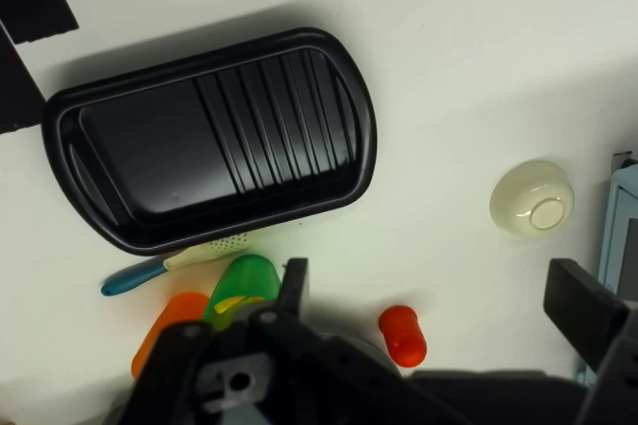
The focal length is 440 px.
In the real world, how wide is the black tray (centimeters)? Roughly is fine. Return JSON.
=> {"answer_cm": 15}
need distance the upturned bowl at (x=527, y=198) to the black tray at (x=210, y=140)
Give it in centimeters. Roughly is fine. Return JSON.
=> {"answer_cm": 29}
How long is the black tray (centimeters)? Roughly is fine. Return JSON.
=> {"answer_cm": 26}
